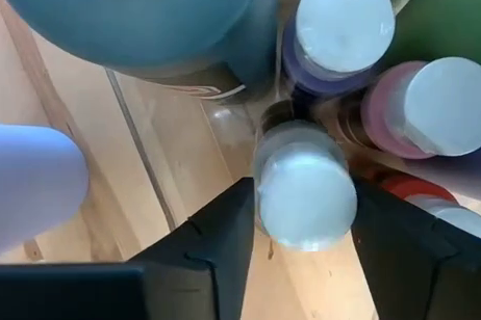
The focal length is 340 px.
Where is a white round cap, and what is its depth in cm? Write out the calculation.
Pixel: (452, 103)
Opposite edges: (448, 155), (456, 57)
Size in pixels = sqrt((456 - 448)**2 + (155 - 57)**2) = 98 px
Real size ~ 2.7 cm
Distance from the camera = focal length * real size / size in pixels = 340 * 2.7 / 98 = 9.4 cm
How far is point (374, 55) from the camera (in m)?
0.084
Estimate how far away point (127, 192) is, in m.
0.197
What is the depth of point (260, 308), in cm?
19.9
